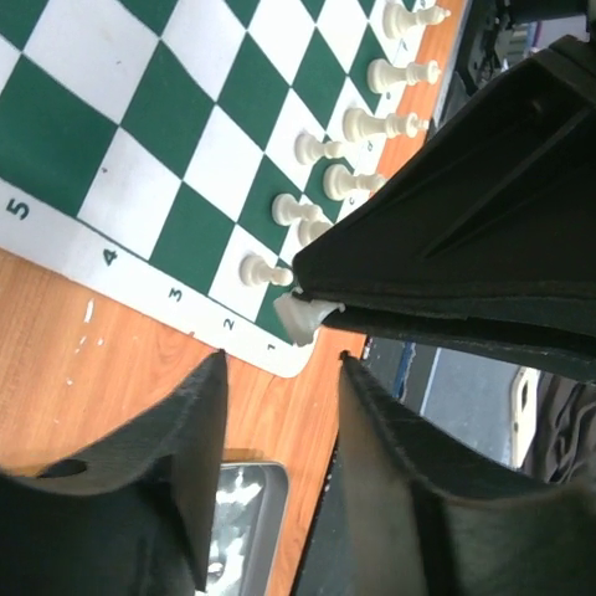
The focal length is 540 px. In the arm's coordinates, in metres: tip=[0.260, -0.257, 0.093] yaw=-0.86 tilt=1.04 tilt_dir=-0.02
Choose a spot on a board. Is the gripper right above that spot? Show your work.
Board: at (78, 124)
Going straight down, the gripper lands at: (109, 317)
Gap right in the image ≈ -0.012 m
Gap up in the image ≈ 0.069 m
Image right, in the arm's axes = (cos(yaw), sin(yaw)) = (cos(-0.86), sin(-0.86)) = (0.652, -0.758)
Image up, in the arm's axes = (-sin(yaw), cos(yaw)) = (0.758, 0.652)
Move = gap right × image right + gap up × image up = -0.012 × (0.652, -0.758) + 0.069 × (0.758, 0.652) = (0.044, 0.054) m
Goal = tip + move = (0.260, -0.257) + (0.044, 0.054) = (0.304, -0.203) m
Distance to move = √(0.044² + 0.054²) = 0.070 m
Lined up (within 0.02 m)? 0.070 ≥ 0.02, so no
